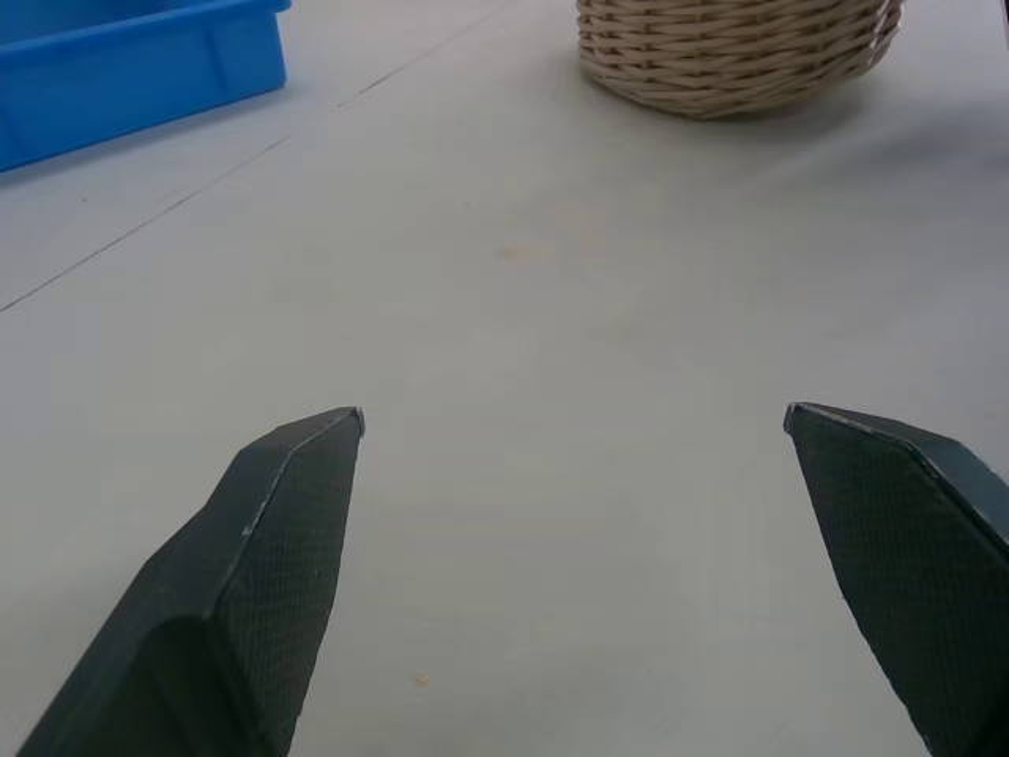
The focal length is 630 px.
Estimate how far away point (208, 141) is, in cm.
36.7
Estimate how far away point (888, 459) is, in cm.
7.6
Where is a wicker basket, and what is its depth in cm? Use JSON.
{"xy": [733, 54], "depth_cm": 32.9}
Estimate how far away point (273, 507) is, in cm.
6.6
